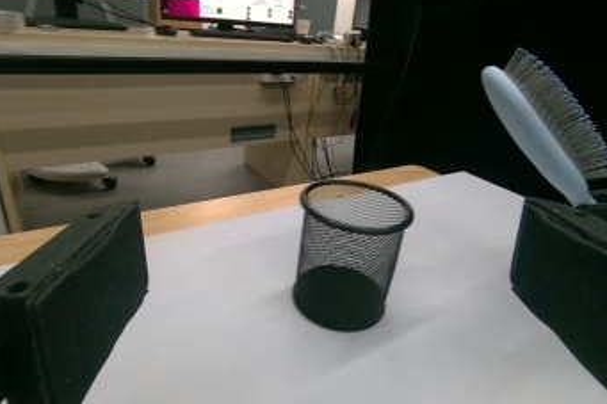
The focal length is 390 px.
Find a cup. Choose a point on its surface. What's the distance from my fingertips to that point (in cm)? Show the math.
Where the fingertips would meet: pixel (320, 216), depth ≈ 11.4 cm
Cup: pixel (358, 214), depth ≈ 34.4 cm
Forward = object depth - fingertip depth = 34.4 - 11.4 = 23.0 cm
Right of the fingertips ≈ 5.4 cm
Down from the fingertips ≈ 1.4 cm
Distance = √(forward² + right² + down²) = √(23.0² + 5.4² + 1.4²) = 23.7 cm
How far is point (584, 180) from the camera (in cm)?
27.8
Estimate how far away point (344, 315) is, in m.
0.31
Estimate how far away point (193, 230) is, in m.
0.43
